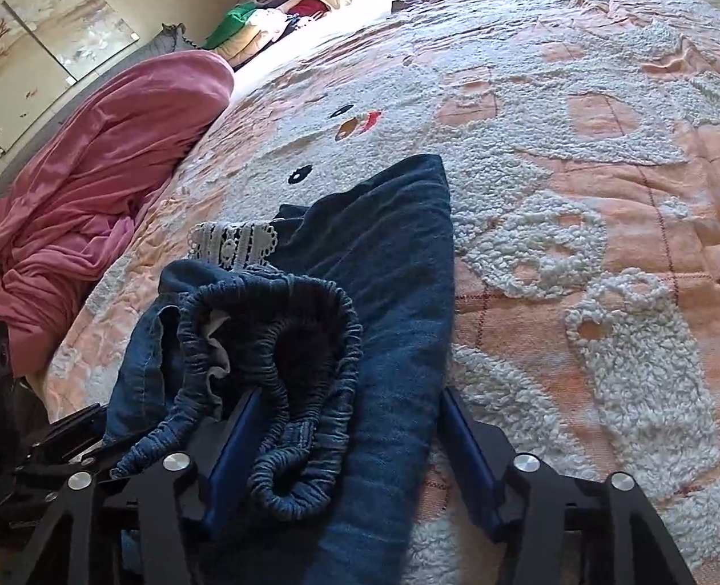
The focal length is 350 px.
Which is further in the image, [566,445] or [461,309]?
[461,309]

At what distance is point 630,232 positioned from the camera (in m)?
0.111

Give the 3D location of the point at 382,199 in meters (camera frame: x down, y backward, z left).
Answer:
(-0.043, -0.157, -0.010)

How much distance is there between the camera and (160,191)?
71.8 centimetres

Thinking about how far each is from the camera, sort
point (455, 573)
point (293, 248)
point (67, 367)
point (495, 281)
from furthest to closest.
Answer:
point (67, 367), point (293, 248), point (495, 281), point (455, 573)

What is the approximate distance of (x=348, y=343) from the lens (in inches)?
4.60

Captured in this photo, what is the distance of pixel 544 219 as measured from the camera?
0.138 metres

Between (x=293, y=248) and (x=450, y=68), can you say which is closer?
(x=293, y=248)

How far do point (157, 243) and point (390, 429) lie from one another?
449mm

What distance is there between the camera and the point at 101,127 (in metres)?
0.605

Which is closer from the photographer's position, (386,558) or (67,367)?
(386,558)

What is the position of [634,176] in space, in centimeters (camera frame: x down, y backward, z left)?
(-5.7, -12.3, -13.1)

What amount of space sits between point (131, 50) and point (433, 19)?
7.272 ft

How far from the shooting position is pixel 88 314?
43.6 centimetres

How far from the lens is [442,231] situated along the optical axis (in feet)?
0.444

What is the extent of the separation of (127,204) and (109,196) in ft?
0.170

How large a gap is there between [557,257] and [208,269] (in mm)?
155

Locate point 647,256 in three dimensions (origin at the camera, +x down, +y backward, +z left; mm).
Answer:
(-15, -101, -111)

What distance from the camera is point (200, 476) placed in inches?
2.70

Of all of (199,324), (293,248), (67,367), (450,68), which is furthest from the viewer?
(67,367)

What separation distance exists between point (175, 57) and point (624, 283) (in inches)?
40.82

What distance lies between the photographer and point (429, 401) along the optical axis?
0.105 m
